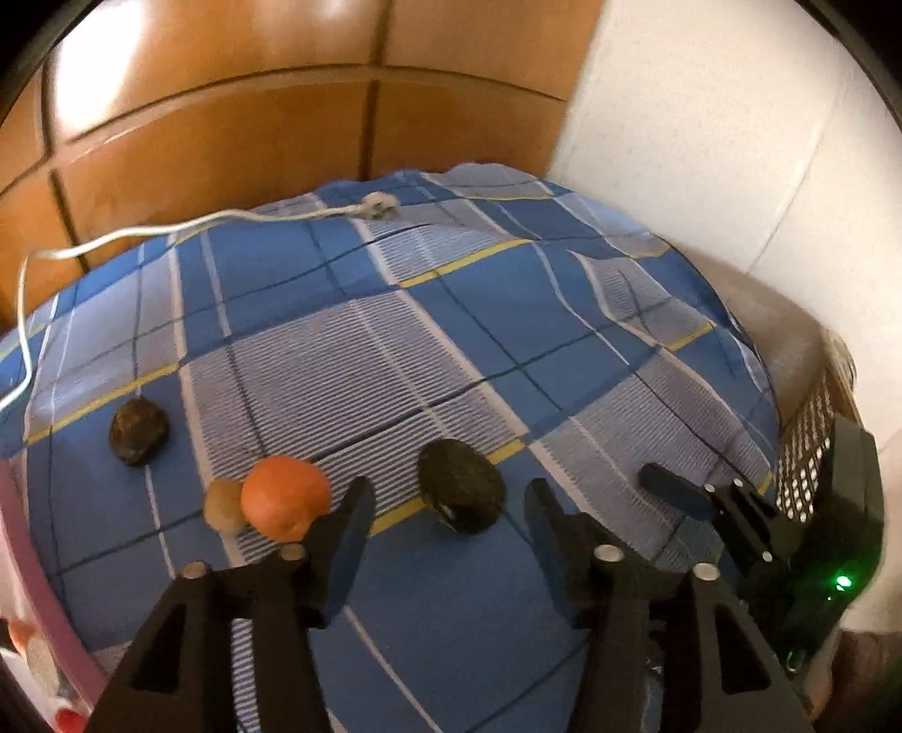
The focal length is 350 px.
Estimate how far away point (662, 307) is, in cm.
30.5
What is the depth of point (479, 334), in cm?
25.1
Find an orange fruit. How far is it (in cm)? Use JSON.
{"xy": [286, 492], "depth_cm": 12.5}
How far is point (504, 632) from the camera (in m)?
0.13
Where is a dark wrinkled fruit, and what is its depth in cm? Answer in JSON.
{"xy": [458, 482], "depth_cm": 15.1}
